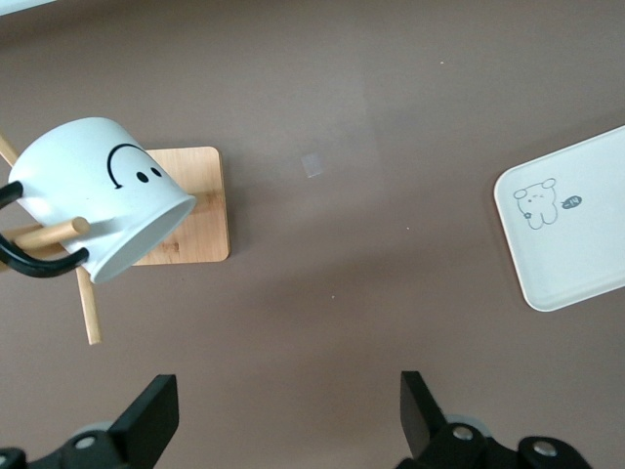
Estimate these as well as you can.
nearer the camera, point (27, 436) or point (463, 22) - Point (463, 22)
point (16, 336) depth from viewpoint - 577 millimeters
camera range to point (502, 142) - 516 millimeters
